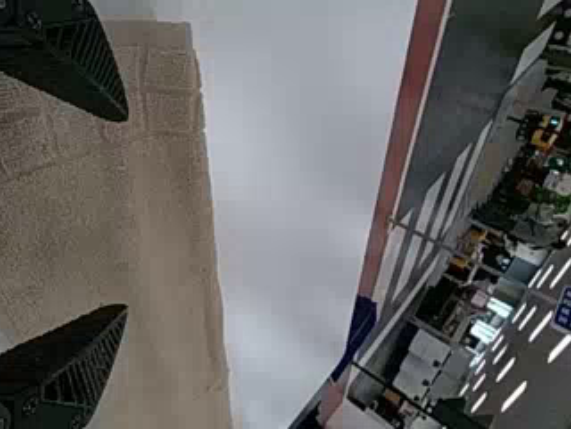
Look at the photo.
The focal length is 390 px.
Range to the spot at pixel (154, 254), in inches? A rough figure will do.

Somewhere near 12 inches.

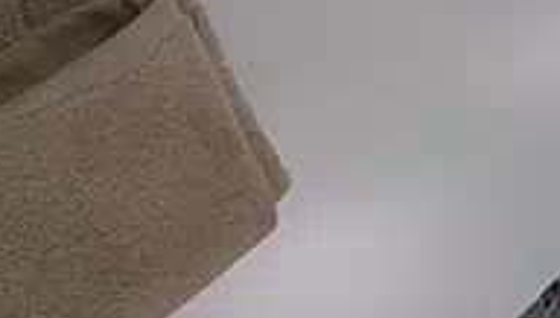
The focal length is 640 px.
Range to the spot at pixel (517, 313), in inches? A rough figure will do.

Somewhere near 20 inches.

